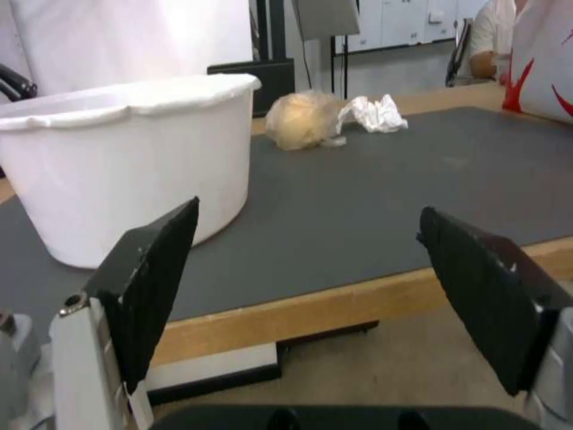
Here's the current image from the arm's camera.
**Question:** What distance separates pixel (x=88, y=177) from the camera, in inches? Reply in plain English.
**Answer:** The camera sees pixel (x=88, y=177) at a depth of 7.5 inches.

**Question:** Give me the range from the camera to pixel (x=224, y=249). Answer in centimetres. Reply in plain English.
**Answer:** Measured from the camera, pixel (x=224, y=249) is 24.5 centimetres away.

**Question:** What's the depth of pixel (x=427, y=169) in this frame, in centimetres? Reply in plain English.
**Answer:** The estimated depth of pixel (x=427, y=169) from the camera is 34.2 centimetres.

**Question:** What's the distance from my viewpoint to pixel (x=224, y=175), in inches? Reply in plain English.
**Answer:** Pixel (x=224, y=175) appears at a camera distance of 9.6 inches.

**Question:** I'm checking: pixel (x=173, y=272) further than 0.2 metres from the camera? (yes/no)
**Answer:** No.

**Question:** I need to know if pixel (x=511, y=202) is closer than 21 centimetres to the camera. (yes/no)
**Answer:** No.

